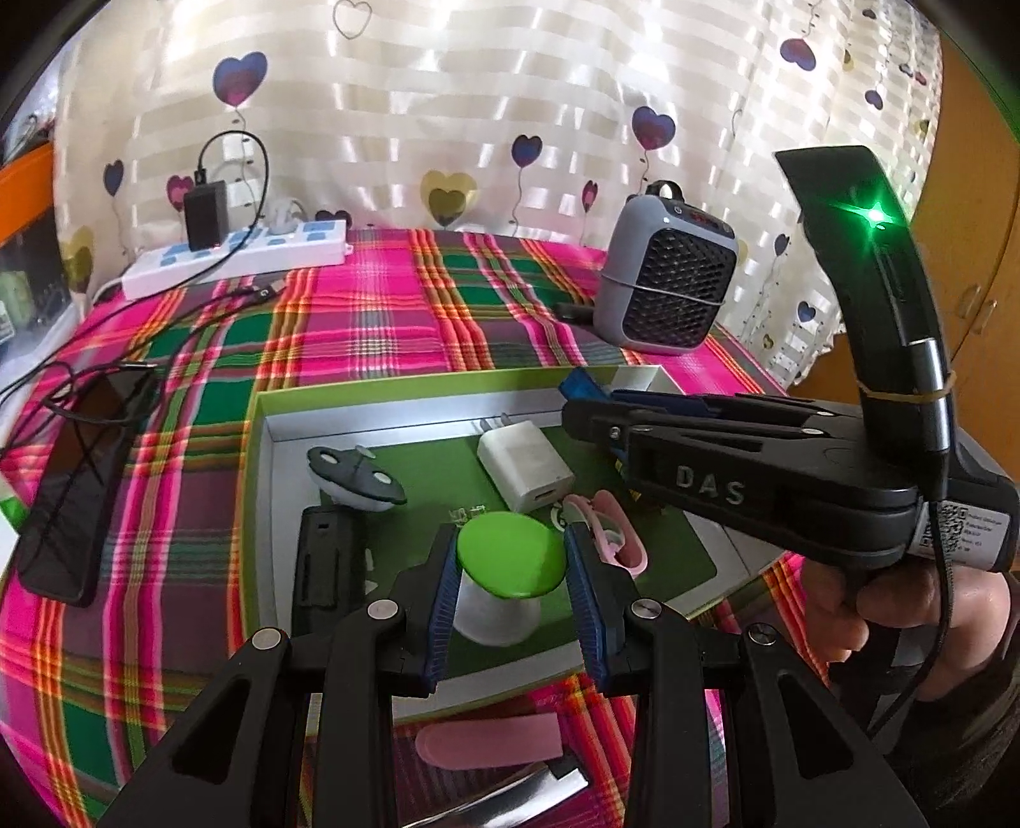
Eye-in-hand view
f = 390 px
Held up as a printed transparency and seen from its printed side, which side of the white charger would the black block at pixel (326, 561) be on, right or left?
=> left
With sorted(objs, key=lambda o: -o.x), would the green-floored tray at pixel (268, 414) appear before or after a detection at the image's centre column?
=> after
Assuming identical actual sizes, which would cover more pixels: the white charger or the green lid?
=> the green lid
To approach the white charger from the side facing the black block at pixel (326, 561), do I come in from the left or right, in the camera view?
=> left
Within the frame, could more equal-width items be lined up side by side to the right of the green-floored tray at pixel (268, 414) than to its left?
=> yes
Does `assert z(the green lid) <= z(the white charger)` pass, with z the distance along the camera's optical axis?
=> yes
